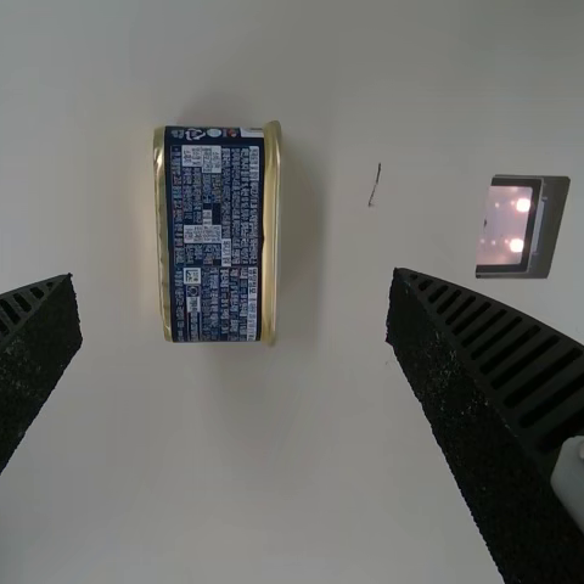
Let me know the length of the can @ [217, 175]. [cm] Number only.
9.1
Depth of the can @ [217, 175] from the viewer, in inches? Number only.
7.5
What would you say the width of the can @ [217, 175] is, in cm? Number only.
4.9
